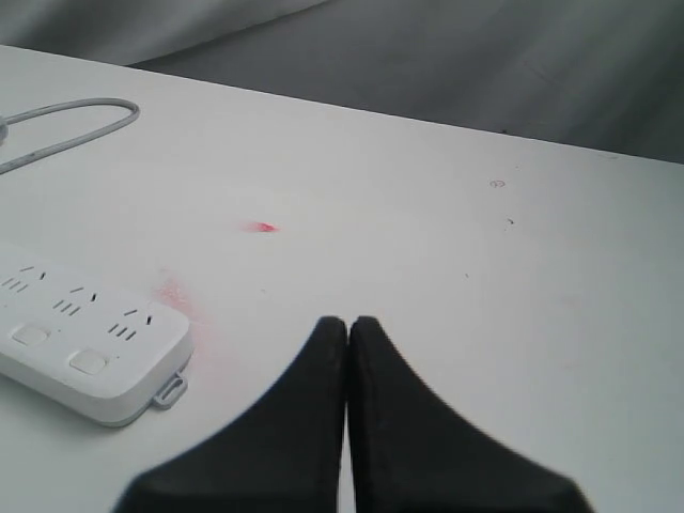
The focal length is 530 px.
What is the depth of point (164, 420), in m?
0.28
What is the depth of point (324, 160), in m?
0.56
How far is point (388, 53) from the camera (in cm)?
92.1
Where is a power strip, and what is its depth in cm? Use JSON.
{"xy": [103, 350], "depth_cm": 27.5}
